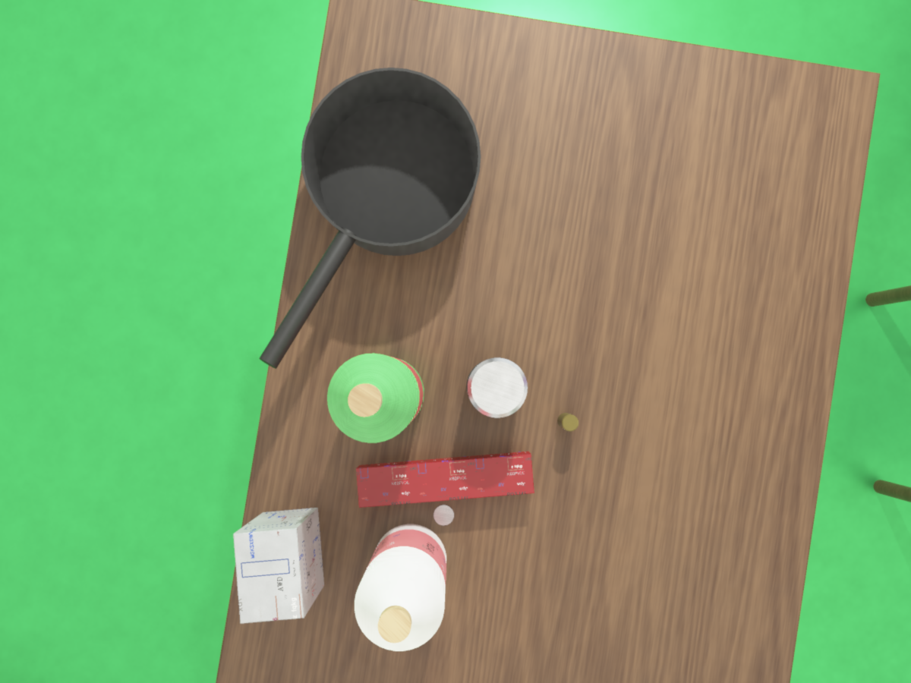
1. From the camera's point of view, is point (415,130) more than 1700 mm away?
no
2. How far away from the viewer does the box seen at (278,565) sit?
1036 mm
3. Out of point (383,577) and the cylinder seen at (568,422), which is closer in?
point (383,577)
4. the depth at the can seen at (496,387)?
1081 mm
5. Which is closer to the camera if you compare point (485,7) and the bottle seen at (374,397)?
the bottle seen at (374,397)
6. Which is closest to the camera between point (376,627) and point (509,408)?
point (376,627)
7. Give me the range from the camera to point (365,407).
891 mm
